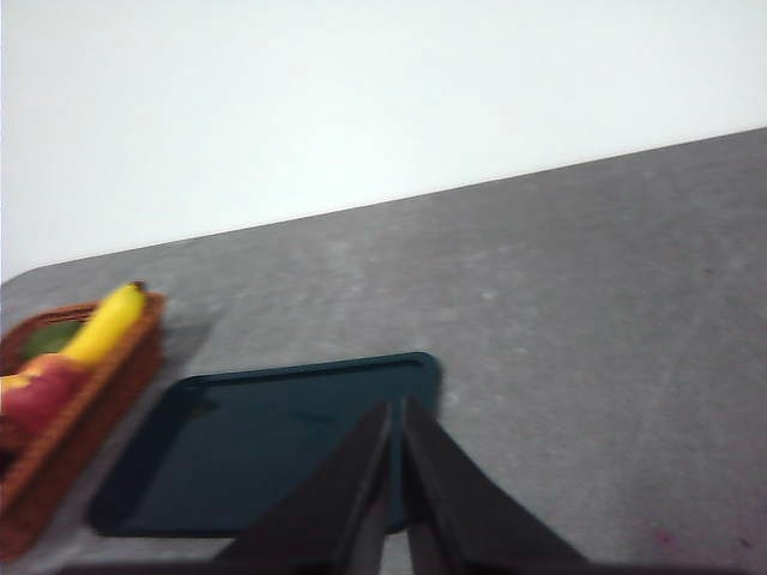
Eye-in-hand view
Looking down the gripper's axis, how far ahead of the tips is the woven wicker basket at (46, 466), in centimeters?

23.3

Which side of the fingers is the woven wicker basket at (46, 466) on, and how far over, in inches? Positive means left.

10.5

